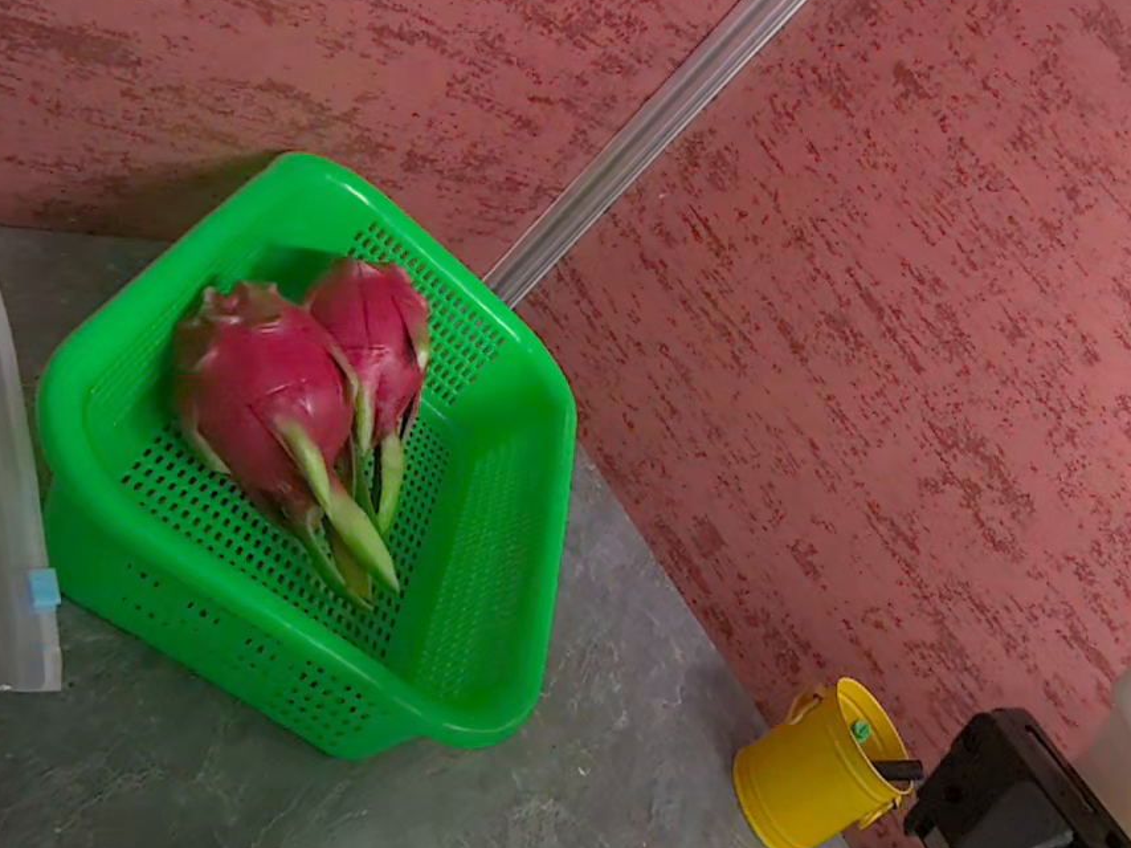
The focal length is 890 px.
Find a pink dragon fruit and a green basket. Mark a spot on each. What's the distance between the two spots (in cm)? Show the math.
Pink dragon fruit: pixel (266, 387), depth: about 47.5 cm
Green basket: pixel (178, 563), depth: about 35.5 cm
Offset across the image: about 7.1 cm
Depth offset = 47.5 - 35.5 = 12.0 cm
Distance = sqrt(offset across the image^2 + depth offset^2) = sqrt(7.1^2 + 12.0^2) = 13.9 cm
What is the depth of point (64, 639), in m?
0.401
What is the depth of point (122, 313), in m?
0.406
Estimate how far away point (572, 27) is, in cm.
70.6
